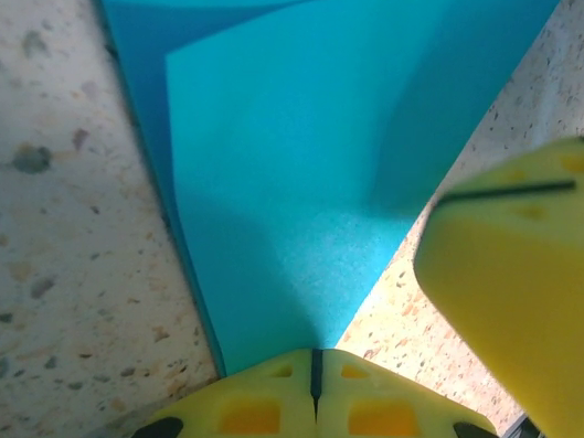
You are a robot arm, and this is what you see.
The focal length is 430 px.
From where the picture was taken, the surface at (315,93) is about 6.6 cm away.
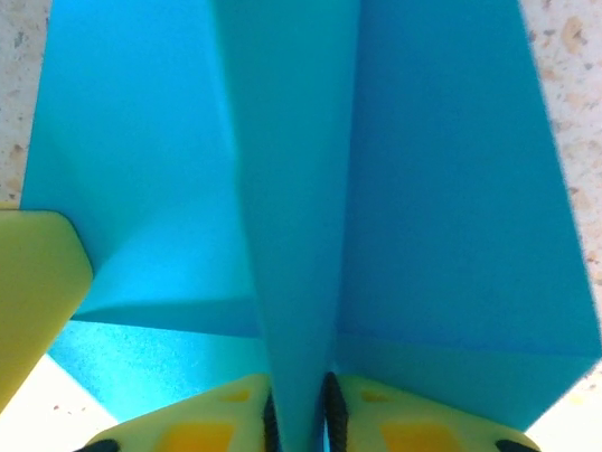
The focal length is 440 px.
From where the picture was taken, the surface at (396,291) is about 8.0 cm away.
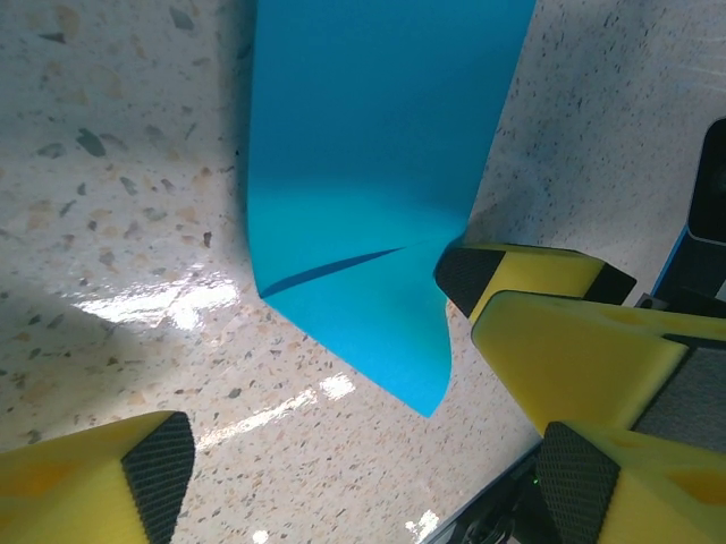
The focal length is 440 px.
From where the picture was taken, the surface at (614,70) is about 20.1 cm away.
